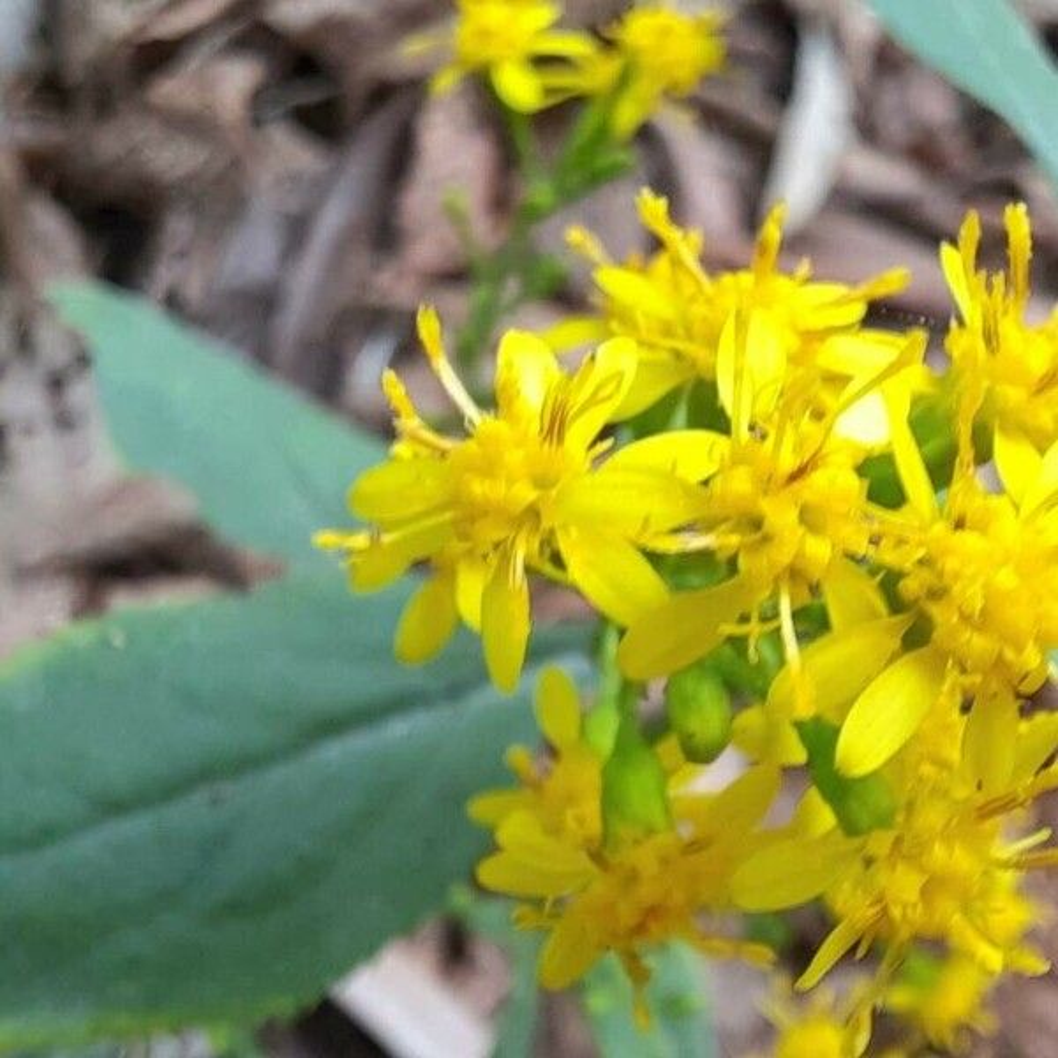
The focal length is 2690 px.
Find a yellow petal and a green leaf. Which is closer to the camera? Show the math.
Yellow petal: pixel (626, 501), depth ~ 8.0 cm
Green leaf: pixel (217, 424), depth ~ 13.0 cm
Comparison: 8.0 < 13.0
Closer to the camera: yellow petal
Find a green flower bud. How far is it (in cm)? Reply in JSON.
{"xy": [633, 787], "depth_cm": 8.7}
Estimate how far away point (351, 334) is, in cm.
16.3
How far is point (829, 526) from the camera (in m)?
0.080
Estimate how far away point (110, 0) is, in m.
0.177
